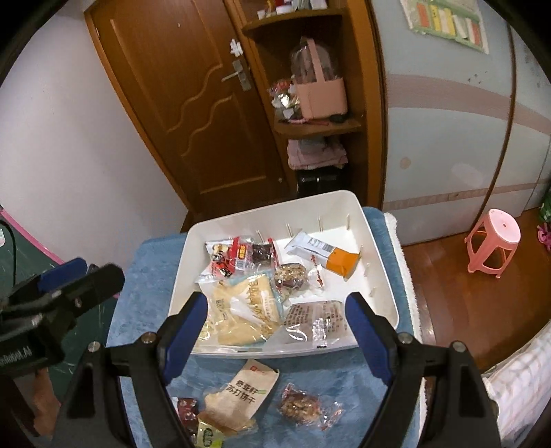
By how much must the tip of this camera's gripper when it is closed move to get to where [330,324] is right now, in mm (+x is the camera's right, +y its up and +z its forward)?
(57, -57, 79)

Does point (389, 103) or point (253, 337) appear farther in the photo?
point (389, 103)

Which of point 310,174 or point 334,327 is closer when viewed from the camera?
point 334,327

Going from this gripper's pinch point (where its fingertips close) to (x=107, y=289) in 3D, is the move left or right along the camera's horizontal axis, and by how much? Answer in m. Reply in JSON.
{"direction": "left", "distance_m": 0.097}

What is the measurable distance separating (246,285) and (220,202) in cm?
136.0

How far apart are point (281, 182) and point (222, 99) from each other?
69.3cm

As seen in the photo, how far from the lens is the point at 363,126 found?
21.95 inches

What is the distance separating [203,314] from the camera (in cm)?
10.6

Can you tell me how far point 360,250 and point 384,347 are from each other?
283 millimetres

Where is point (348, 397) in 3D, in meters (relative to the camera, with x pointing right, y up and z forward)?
(0.098, -0.218, 0.212)

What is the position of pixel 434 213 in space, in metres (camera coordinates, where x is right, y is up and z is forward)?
(0.774, 0.117, 0.816)

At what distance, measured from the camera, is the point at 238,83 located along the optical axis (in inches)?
35.63

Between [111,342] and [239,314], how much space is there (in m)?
0.401

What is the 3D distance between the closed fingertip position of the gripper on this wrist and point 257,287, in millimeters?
199

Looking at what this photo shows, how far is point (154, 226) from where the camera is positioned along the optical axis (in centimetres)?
121.5

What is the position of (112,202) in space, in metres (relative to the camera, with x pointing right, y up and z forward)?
(-0.876, 0.188, 0.867)

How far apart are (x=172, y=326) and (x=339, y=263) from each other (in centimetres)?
29.1

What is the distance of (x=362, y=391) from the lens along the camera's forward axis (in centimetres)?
21.2

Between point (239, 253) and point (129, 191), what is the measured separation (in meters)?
1.058

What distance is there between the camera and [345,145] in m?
0.847

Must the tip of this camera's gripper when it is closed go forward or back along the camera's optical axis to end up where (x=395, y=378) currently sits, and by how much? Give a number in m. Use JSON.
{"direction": "back", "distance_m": 0.077}

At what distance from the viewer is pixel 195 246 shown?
384mm

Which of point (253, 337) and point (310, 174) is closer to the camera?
point (253, 337)

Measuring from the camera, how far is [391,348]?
0.213 ft

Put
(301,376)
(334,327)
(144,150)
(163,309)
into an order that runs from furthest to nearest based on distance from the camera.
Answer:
(144,150)
(163,309)
(301,376)
(334,327)

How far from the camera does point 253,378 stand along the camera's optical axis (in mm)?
246

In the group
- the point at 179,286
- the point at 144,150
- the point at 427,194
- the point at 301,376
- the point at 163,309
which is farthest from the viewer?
the point at 144,150
